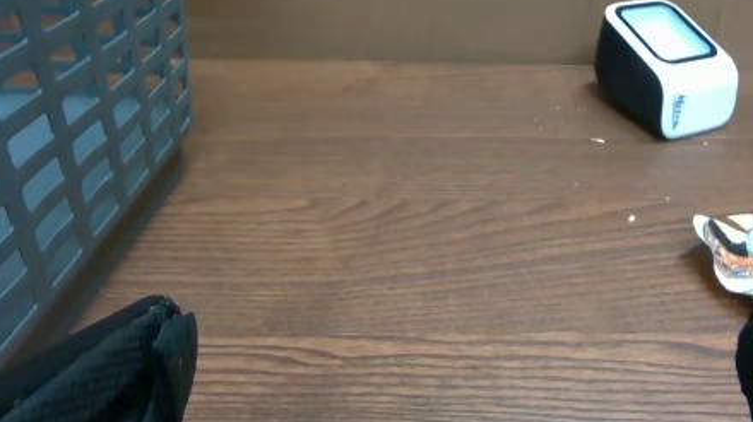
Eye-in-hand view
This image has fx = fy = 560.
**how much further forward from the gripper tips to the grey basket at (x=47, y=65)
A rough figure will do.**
Approximately 15 cm

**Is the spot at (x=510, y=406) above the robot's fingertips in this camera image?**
No

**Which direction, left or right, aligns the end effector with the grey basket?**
Left

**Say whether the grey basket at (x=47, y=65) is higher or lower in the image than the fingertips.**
Higher

